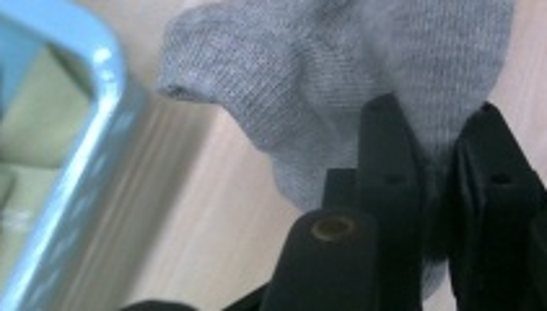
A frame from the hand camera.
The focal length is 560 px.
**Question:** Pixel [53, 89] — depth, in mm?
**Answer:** About 213 millimeters.

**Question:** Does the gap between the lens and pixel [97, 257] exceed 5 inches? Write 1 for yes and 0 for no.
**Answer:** 1

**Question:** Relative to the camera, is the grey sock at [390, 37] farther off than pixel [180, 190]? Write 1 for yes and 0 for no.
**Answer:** 0

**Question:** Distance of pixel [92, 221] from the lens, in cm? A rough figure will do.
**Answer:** About 23 centimeters.

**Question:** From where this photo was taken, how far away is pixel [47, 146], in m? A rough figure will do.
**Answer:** About 0.21 meters.

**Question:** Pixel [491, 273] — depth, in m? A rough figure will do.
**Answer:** About 0.08 meters.

